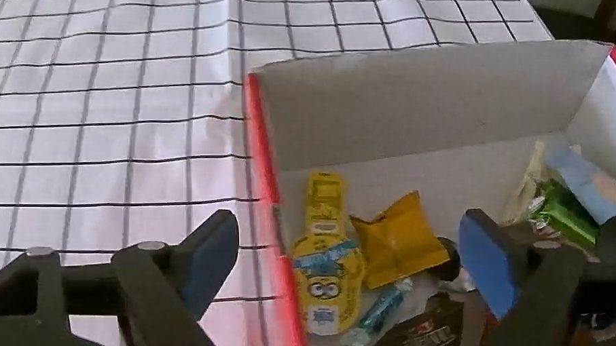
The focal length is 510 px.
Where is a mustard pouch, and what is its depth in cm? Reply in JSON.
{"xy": [399, 243], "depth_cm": 32.2}
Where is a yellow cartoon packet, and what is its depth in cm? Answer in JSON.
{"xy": [324, 277], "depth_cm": 31.4}
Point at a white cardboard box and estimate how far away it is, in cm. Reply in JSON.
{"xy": [422, 107], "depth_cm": 36.0}
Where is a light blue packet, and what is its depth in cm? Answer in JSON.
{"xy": [592, 181], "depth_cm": 32.0}
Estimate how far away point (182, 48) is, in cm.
45.2
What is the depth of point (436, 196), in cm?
37.9
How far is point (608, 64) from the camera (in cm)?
36.5
